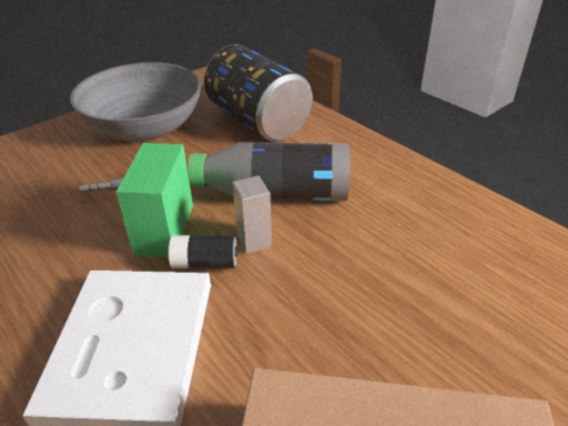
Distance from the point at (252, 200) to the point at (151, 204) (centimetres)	7.6 cm
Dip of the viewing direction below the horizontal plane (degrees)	40 deg
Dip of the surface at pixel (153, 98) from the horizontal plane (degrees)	42 deg
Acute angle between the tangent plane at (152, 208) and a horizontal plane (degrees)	90 deg
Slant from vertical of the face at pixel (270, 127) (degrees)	1 deg
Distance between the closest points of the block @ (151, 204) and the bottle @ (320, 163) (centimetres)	0.5 cm
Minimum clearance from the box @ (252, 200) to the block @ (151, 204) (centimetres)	4.7 cm
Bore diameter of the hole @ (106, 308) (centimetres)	2.3 cm
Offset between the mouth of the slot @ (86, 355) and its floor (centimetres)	0.4 cm
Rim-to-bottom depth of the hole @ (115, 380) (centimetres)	0.5 cm
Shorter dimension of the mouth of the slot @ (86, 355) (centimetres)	1.0 cm
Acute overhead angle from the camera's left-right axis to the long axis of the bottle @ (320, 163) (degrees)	3 deg
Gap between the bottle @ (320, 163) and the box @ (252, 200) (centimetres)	2.5 cm
